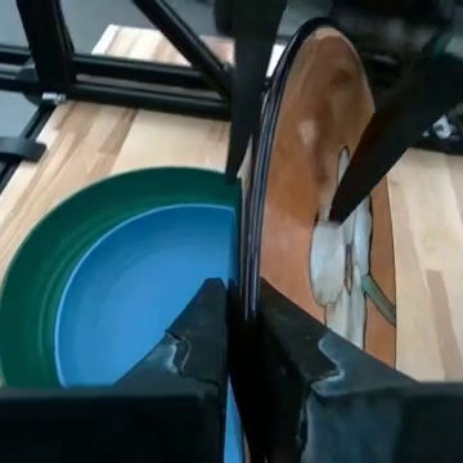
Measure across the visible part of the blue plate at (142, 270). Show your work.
Actual size ~ 16.6 cm
Edge pixels: (55, 358), (221, 207)
Size in the image = sqrt((221 - 55)**2 + (358 - 207)**2) = 224 px
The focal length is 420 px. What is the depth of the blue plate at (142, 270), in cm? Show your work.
Depth = focal length * actual size / size in the image = 420 * 16.6 / 224 = 31.1 cm
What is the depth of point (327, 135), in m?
0.15
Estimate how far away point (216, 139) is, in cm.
46.3
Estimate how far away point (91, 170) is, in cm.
43.0
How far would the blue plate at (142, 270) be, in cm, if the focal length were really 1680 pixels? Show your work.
Depth = focal length * actual size / size in the image = 1680 * 16.6 / 224 = 124.5 cm
